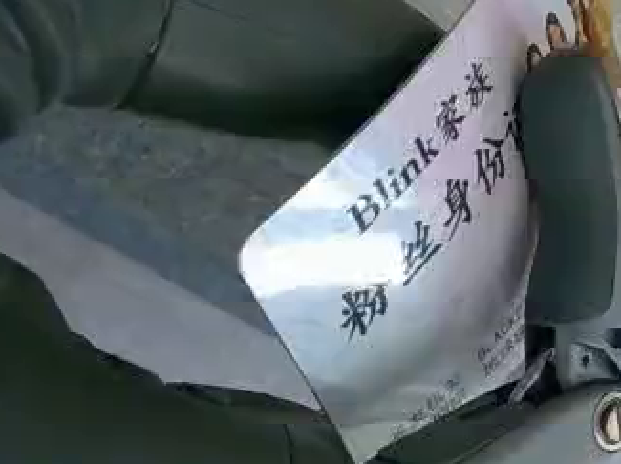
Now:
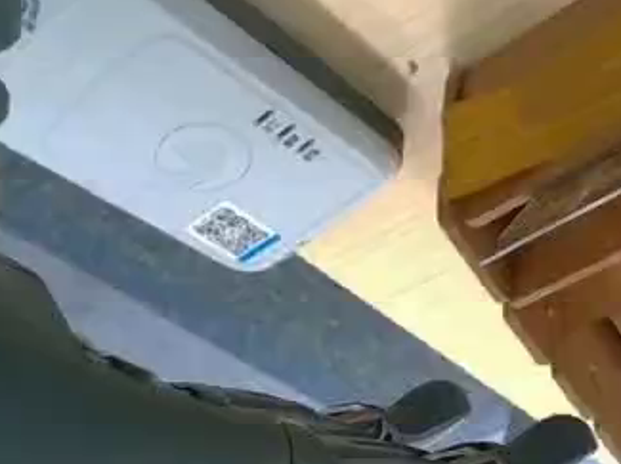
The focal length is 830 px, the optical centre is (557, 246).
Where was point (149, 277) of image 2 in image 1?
[152, 235]
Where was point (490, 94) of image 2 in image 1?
out of view
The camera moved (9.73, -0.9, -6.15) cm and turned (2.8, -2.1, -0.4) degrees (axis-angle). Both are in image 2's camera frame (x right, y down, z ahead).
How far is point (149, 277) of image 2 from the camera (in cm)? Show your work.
Same point in image 1: (152, 235)
Lens distortion: small
Without the rotation = (152, 235) rotated by (-2.8, 2.1, 0.4) degrees = (189, 273)
Parallax in x = 189 − 149 = 40 px
Pixels from centre = 189 − 557 = -368 px
Depth = (focal length × move right − pixels from centre × move ahead) ÷ parallax = (830 × 9.73 − (-368) × (-6.15)) ÷ 40 = (8075.9 − 2263.2) ÷ 40 = 5812.7 ÷ 40 = 145.3 cm
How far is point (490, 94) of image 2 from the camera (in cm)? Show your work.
Same point in image 1: out of view, so can't triangulate
Depth by eye ≈ 26.3 cm
